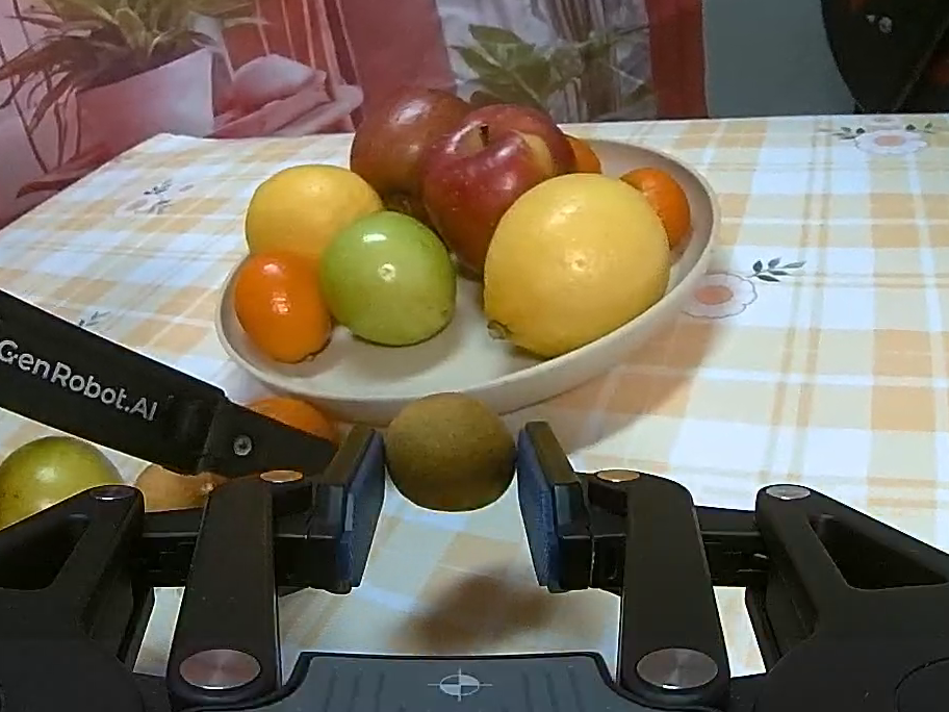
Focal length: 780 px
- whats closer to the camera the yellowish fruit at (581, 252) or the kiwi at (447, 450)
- the kiwi
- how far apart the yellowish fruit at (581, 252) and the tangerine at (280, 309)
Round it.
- about 11 cm
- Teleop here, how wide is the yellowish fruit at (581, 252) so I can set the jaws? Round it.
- about 6 cm
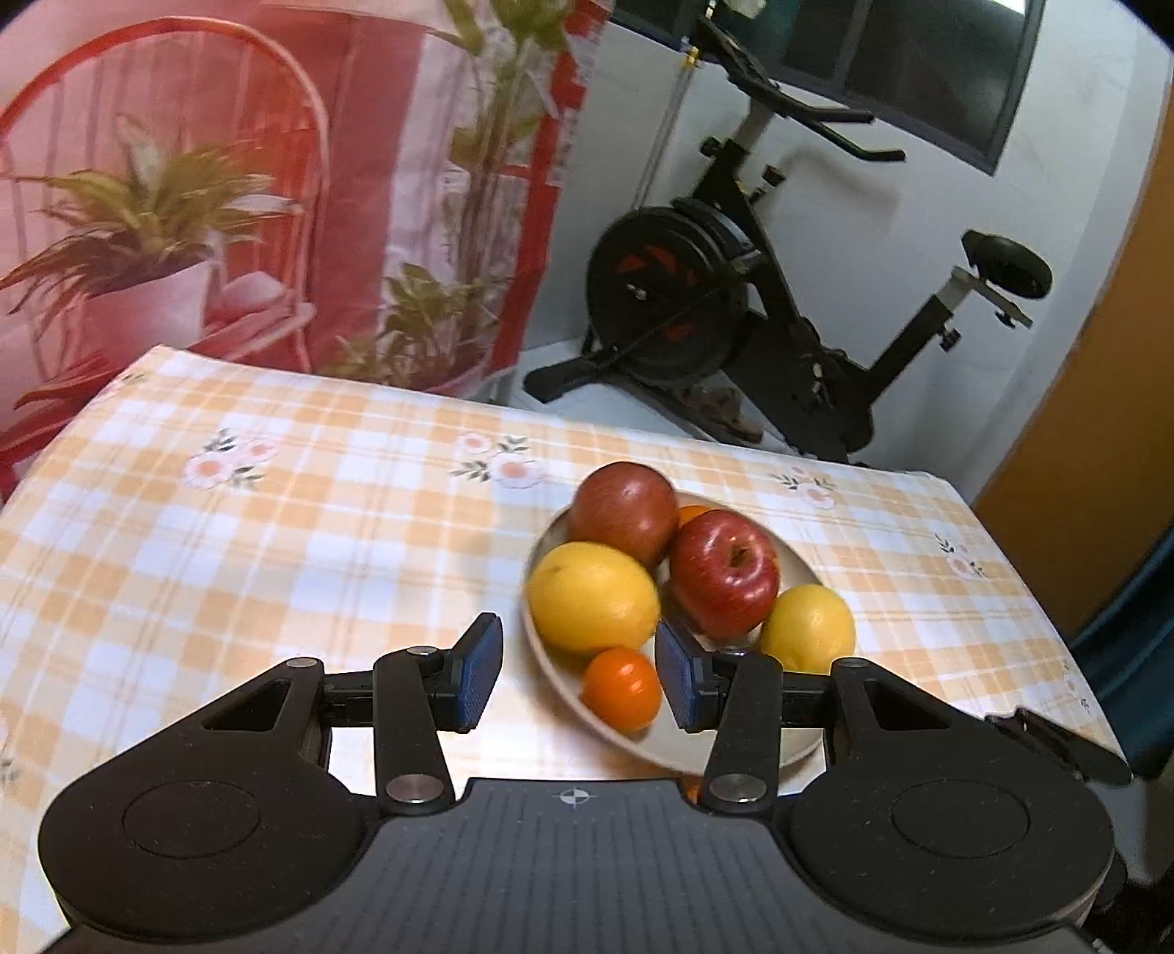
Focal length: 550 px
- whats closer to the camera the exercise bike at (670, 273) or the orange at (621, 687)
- the orange
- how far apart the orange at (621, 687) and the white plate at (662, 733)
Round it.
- about 4 cm
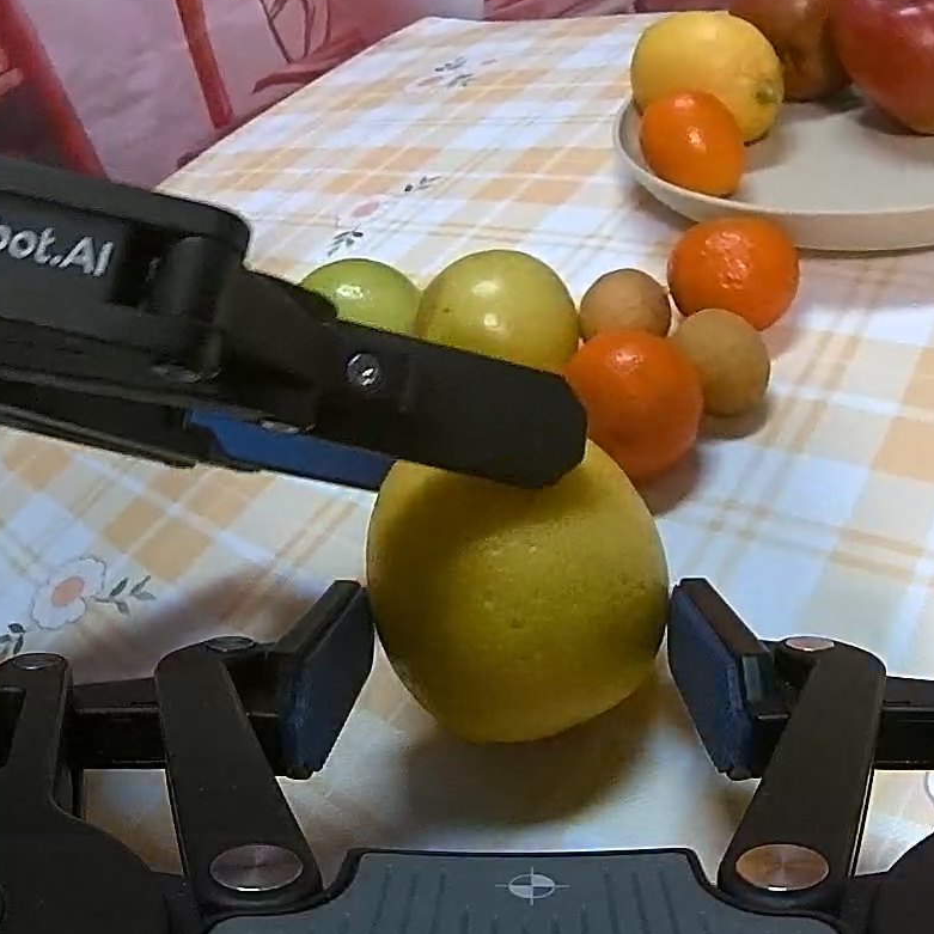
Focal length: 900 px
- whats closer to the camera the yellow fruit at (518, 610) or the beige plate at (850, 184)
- the yellow fruit
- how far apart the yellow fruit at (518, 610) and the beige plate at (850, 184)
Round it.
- about 23 cm
